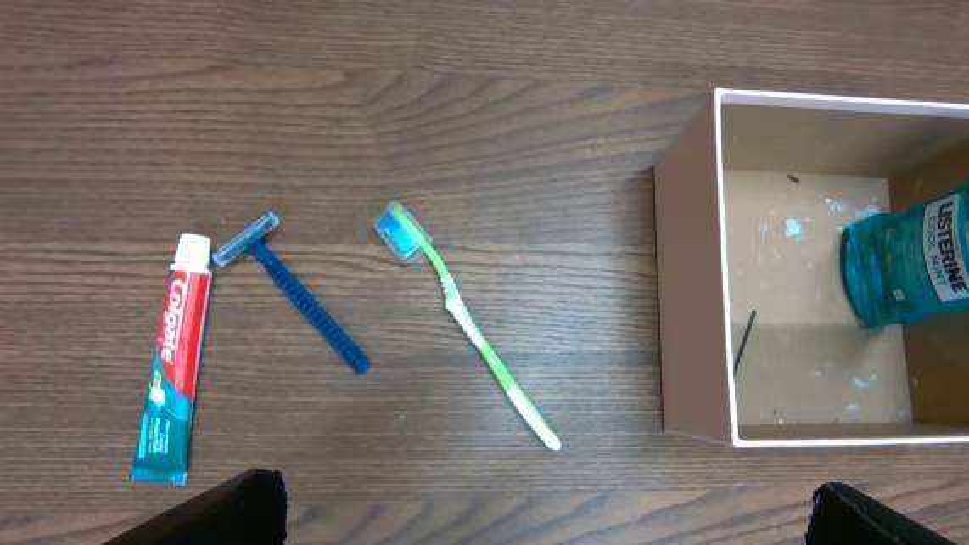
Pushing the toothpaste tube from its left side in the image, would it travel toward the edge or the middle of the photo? the middle
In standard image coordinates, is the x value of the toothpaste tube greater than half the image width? no
